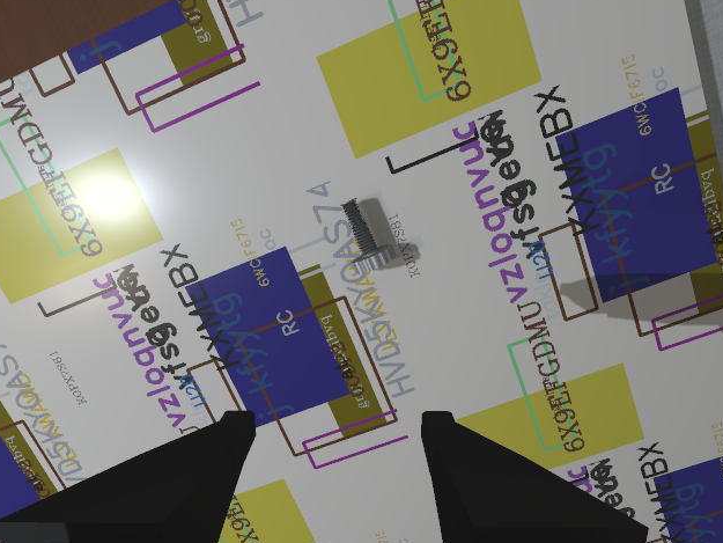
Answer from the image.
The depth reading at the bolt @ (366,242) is 11.8 inches.
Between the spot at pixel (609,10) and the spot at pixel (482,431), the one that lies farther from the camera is the spot at pixel (482,431).
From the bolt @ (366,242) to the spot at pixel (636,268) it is 9.7 inches.
